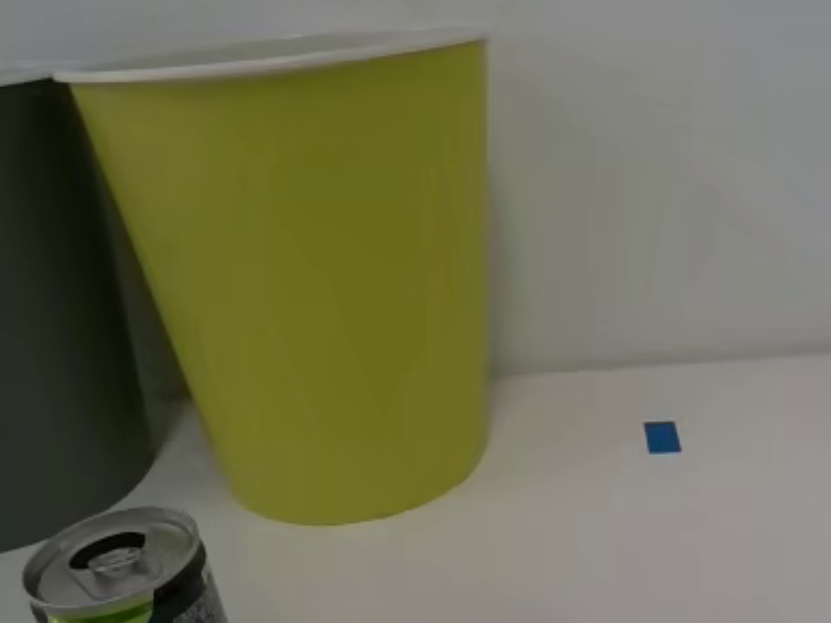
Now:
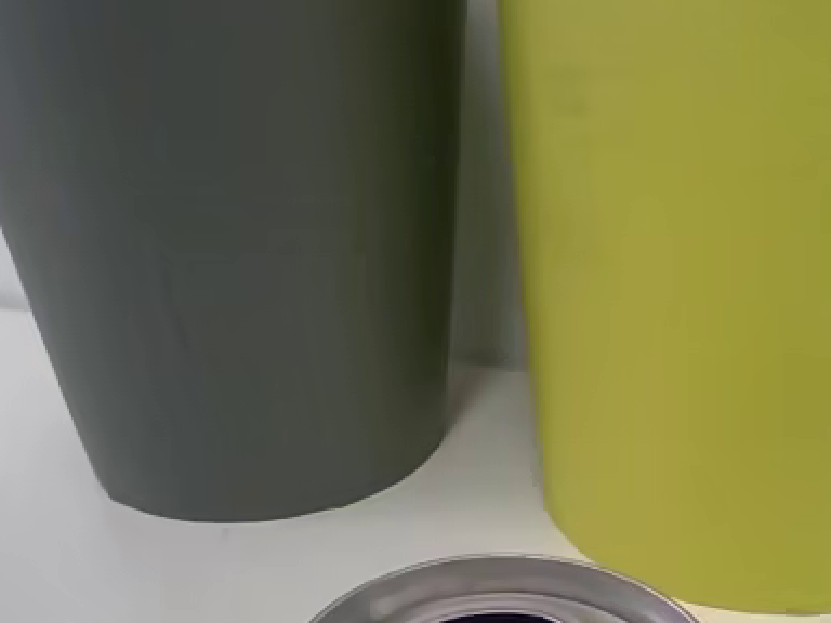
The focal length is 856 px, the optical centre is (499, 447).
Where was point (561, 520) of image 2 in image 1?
[239, 496]
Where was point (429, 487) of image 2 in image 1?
[148, 496]
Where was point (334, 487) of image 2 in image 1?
[78, 510]
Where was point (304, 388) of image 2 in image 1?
[39, 447]
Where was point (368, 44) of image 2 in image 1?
[33, 223]
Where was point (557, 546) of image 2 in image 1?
[239, 513]
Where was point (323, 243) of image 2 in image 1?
[31, 351]
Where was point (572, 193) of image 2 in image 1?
[183, 303]
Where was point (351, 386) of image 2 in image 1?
[74, 439]
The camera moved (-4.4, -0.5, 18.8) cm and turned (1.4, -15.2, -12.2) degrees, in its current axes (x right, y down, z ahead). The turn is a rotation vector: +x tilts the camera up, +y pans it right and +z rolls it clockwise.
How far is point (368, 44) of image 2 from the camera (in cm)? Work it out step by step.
In image 1: (33, 223)
Lens distortion: small
With the camera's turn undone = (33, 223) rotated by (-1.4, 15.2, 12.2) degrees = (344, 203)
Disparity in y = 203 - 44 = 159 px
Pixels from centre = 203 - 447 = -244 px
Depth = (focal length · move down - pixels from centre · move ahead) / disparity = (856 · (-0.5) - (-244) · 18.8) / 159 = (-428 - (-4587.2)) / 159 = 4159.2 / 159 = 26.2 cm
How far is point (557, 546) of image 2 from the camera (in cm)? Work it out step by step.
In image 1: (239, 513)
Lens distortion: small
With the camera's turn undone = (239, 513) rotated by (-1.4, 15.2, 12.2) degrees = (462, 500)
Disparity in x = 462 - 557 = -95 px
Pixels from centre = 462 - 499 = -37 px
Depth = (focal length · move right - pixels from centre · move ahead) / disparity = (856 · (-4.4) - (-37) · 18.8) / (-95) = (-3766.4 - (-695.6)) / (-95) = -3070.8 / (-95) = 32.3 cm
